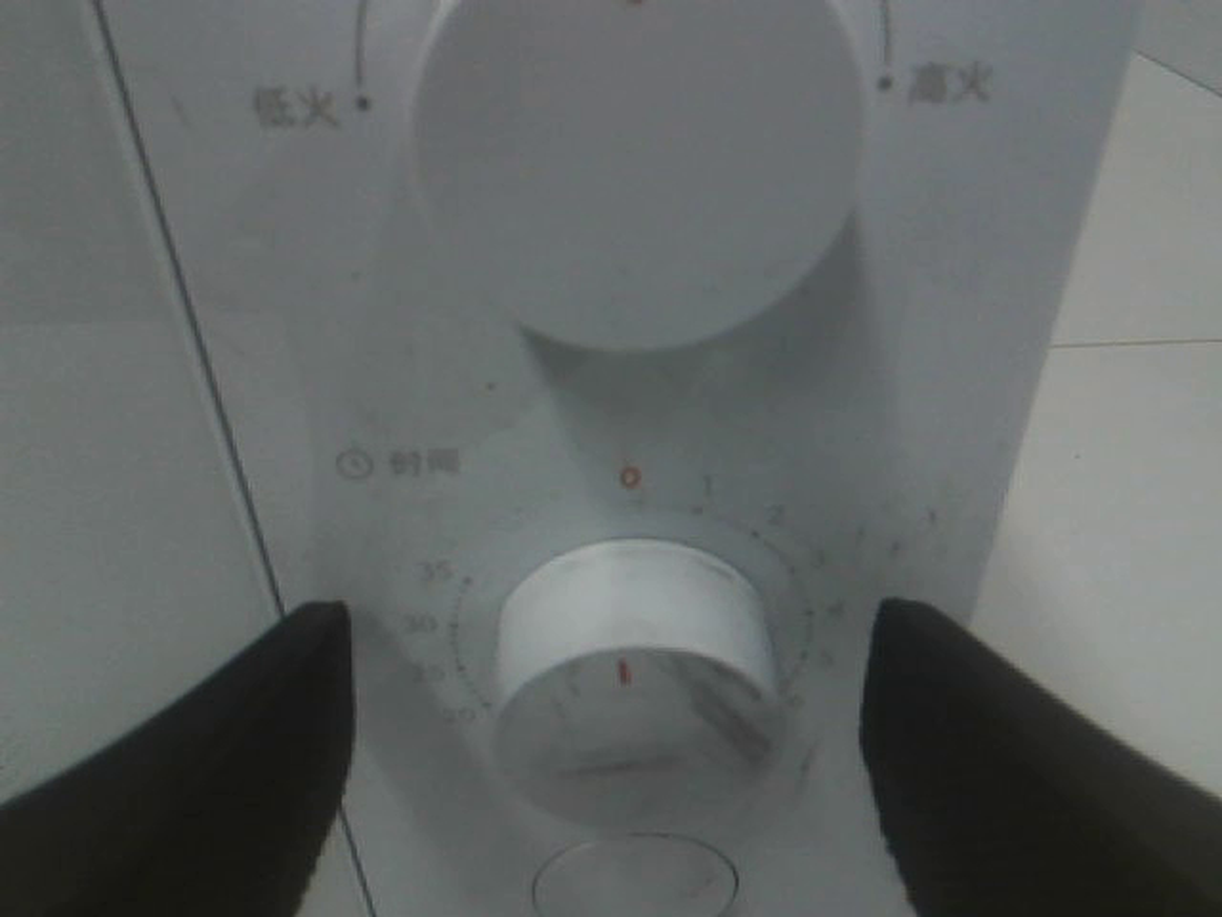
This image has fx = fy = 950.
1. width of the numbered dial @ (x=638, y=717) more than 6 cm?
No
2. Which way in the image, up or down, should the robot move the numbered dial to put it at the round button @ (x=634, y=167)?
Up
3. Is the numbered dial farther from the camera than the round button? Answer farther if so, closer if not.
Farther
